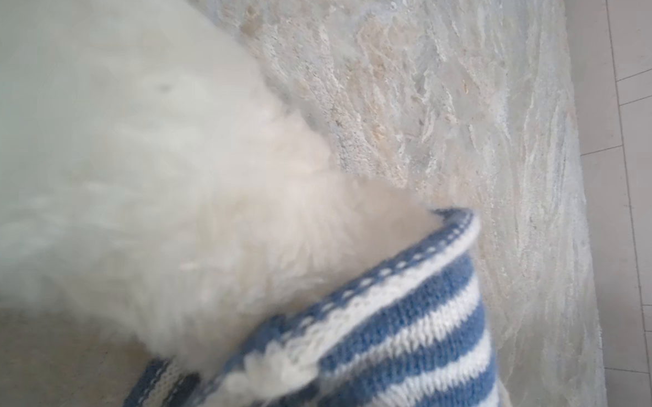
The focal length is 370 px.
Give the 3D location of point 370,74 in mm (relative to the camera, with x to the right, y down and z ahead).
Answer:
(32, -82, 263)

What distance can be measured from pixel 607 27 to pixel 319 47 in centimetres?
61.8

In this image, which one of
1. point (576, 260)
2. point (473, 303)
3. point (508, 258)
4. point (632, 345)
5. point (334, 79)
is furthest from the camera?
point (632, 345)

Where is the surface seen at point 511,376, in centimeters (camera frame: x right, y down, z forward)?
(17.9, 15.7, 32.8)

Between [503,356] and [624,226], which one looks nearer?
[503,356]

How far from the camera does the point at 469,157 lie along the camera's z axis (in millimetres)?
334

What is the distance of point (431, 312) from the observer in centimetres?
8.0

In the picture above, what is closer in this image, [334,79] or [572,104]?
[334,79]

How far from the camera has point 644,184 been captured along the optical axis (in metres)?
0.543

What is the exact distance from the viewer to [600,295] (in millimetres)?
574

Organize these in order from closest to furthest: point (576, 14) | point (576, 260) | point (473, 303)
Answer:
point (473, 303)
point (576, 260)
point (576, 14)

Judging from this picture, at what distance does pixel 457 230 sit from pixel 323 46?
0.590 ft

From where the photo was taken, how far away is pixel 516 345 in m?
0.343

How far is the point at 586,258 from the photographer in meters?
0.517

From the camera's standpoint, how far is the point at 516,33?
445 millimetres

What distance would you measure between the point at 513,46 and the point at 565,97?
0.179 metres

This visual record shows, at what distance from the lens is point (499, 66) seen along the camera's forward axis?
15.79 inches

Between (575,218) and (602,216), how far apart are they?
0.417 ft

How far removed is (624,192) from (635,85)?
0.515 ft

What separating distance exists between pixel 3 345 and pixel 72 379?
0.023m

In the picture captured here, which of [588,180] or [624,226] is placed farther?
[588,180]

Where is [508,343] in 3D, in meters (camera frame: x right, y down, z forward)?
(0.178, 0.128, 0.333)

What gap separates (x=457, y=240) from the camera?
0.088 m
